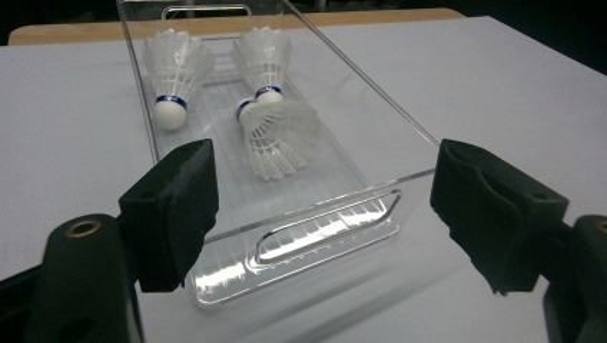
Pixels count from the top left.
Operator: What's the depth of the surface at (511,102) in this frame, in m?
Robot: 0.406 meters
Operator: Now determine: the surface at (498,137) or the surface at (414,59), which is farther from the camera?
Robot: the surface at (414,59)
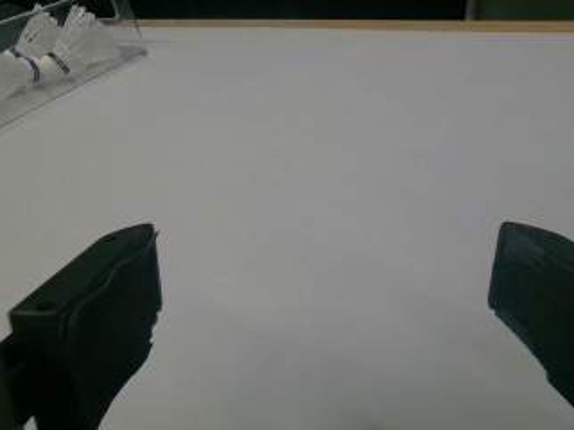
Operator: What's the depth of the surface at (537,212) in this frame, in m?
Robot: 0.187 meters
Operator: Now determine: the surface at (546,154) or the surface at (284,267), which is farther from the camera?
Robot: the surface at (546,154)
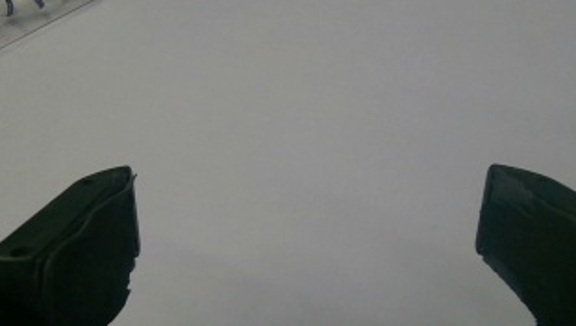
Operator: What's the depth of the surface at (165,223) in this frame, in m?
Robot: 0.185 meters
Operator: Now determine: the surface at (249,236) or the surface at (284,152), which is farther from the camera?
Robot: the surface at (284,152)
